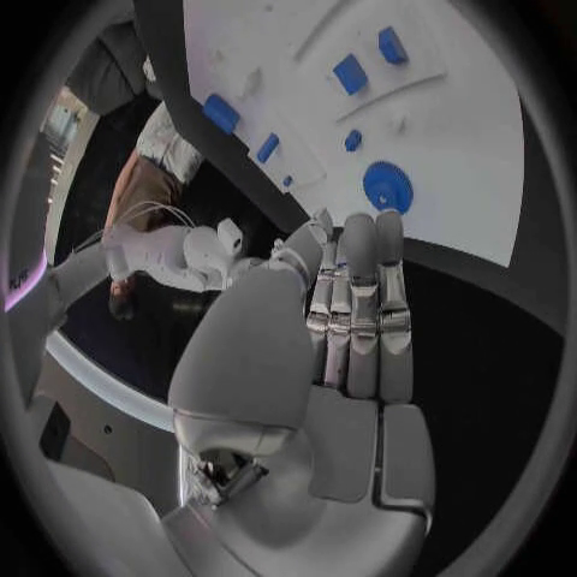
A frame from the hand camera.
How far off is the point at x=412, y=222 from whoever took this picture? Its depth is about 7.4 in.
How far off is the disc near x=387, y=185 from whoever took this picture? Its depth is about 6.4 in.
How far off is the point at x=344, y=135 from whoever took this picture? Its depth is about 6.1 in.
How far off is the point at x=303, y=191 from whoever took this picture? Its depth is about 13.2 in.
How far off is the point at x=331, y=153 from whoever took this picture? Its depth is about 7.7 in.
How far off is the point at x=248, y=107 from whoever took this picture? Its depth is about 7.4 in.
